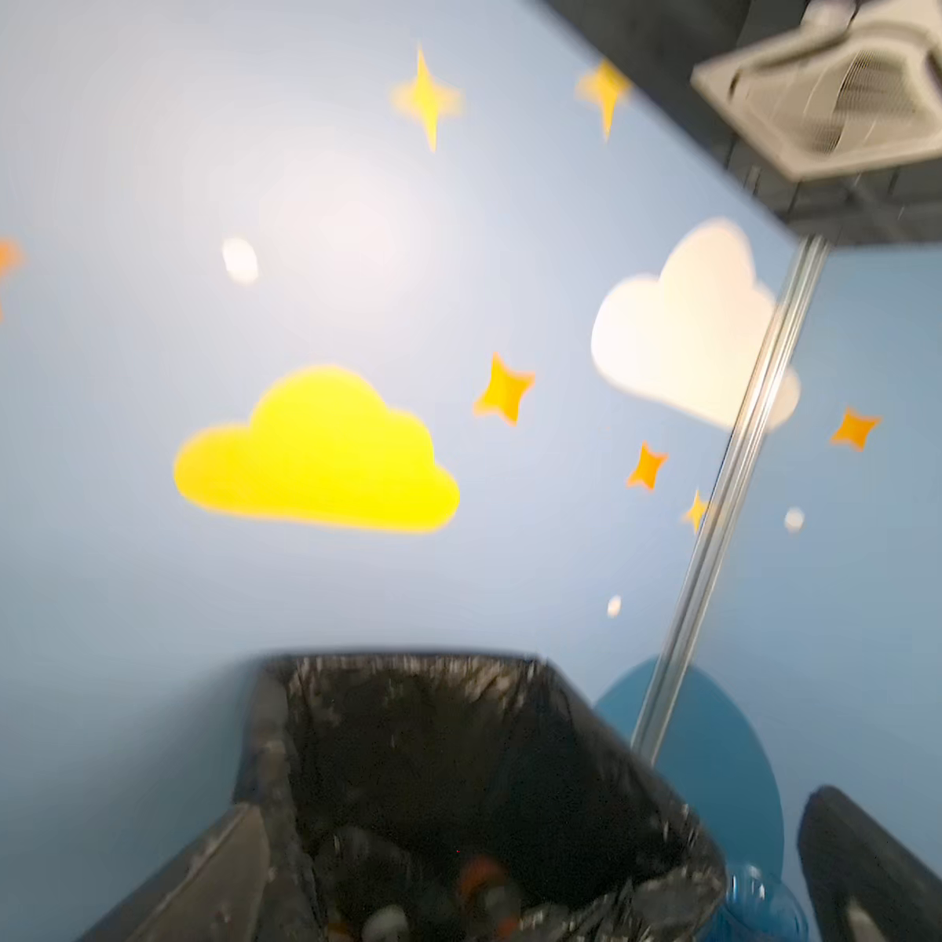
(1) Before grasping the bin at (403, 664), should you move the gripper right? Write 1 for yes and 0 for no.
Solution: 0
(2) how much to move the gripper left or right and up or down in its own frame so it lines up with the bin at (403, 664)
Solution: left: 0.114m and down: 0.262m
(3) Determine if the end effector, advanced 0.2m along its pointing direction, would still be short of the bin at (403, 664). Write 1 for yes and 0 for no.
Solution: 1
